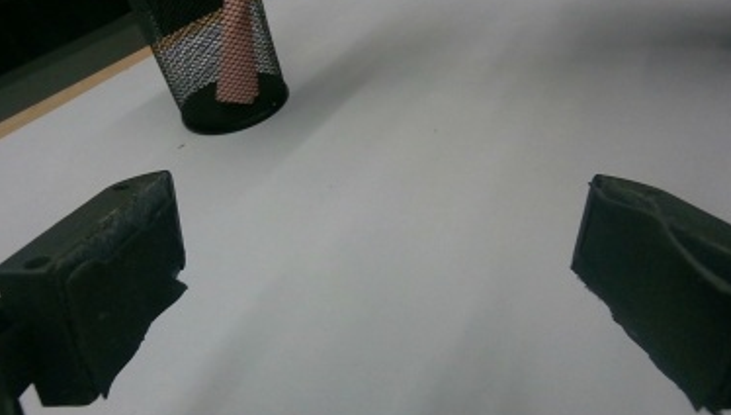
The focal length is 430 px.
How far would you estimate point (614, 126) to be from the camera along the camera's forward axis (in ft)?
0.796

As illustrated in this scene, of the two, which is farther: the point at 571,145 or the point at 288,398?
the point at 571,145

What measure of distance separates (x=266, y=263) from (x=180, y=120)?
0.602 ft

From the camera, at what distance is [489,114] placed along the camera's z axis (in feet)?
0.880

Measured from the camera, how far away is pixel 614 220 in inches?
2.97

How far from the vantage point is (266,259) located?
0.202 meters

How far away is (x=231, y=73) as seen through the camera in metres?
0.277

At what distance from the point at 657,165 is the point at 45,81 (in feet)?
6.010

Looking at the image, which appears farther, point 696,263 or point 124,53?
point 124,53

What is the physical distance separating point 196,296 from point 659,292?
0.578ft

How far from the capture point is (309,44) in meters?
0.402

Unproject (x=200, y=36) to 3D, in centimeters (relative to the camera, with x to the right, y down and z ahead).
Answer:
(-10.2, -10.6, 25.7)

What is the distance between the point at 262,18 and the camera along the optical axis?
0.279m

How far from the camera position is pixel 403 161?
0.245m

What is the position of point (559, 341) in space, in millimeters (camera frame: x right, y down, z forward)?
(69, 47, 152)

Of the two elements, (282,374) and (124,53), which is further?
(124,53)

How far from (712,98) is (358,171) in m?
0.206

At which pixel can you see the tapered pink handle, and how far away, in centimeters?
(237,40), 26.8 centimeters
